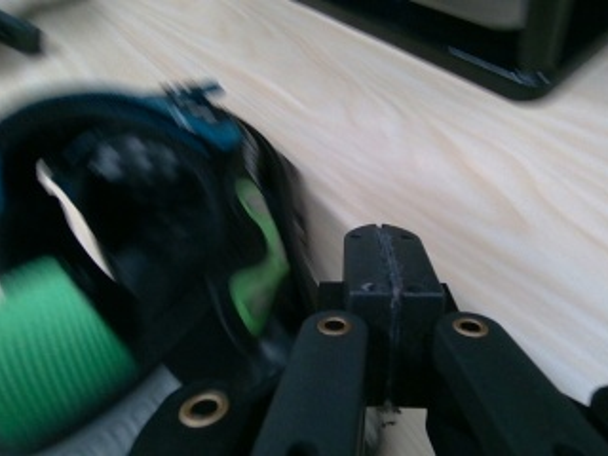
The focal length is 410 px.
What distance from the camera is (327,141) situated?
0.206 metres

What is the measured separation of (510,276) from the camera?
14.2 cm

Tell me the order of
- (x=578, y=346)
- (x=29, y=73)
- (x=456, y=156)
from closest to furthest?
(x=578, y=346) → (x=456, y=156) → (x=29, y=73)

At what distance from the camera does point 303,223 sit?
7.09 inches

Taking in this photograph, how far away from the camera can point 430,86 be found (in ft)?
0.688

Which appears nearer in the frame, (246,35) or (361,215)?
(361,215)

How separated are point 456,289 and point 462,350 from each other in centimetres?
8.8

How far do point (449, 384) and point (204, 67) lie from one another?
267mm

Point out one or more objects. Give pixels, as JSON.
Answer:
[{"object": "sandal", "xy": [128, 285]}]

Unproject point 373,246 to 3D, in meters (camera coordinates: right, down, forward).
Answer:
(0.016, 0.004, 0.094)

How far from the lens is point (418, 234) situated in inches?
6.38

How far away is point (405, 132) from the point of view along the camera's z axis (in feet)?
0.642

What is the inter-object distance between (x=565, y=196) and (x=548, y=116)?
4.6 cm

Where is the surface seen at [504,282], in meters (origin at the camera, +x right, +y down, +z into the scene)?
(0.072, 0.019, 0.142)

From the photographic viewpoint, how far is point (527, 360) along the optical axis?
0.192ft

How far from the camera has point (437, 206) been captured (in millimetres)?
167

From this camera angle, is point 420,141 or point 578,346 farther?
point 420,141

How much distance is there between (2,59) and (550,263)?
1.429 feet
